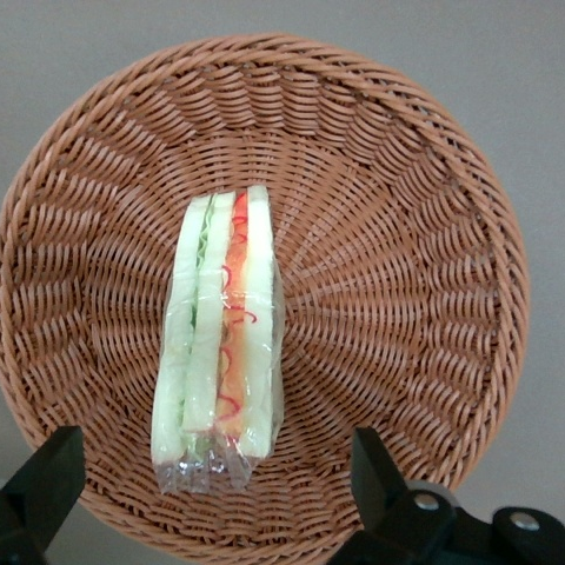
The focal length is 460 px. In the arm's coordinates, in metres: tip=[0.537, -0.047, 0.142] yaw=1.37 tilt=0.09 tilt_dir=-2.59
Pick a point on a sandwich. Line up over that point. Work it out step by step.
Sandwich: at (219, 336)
Where the gripper would land: (226, 417)
Gap right in the picture ≈ -0.005 m
Gap up in the picture ≈ 0.028 m
Picture right, in the arm's axes = (cos(yaw), sin(yaw)) = (cos(1.37), sin(1.37)) = (0.199, 0.980)
Picture up, in the arm's axes = (-sin(yaw), cos(yaw)) = (-0.980, 0.199)
Move = gap right × picture right + gap up × picture up = -0.005 × (0.199, 0.980) + 0.028 × (-0.980, 0.199) = (-0.028, 0.001) m
Target = tip + move = (0.537, -0.047) + (-0.028, 0.001) = (0.509, -0.046) m
Distance to move = √((-0.028)² + 0.001²) = 0.028 m
Lined up to begin with (within 0.02 m)? 0.028 ≥ 0.02, so no
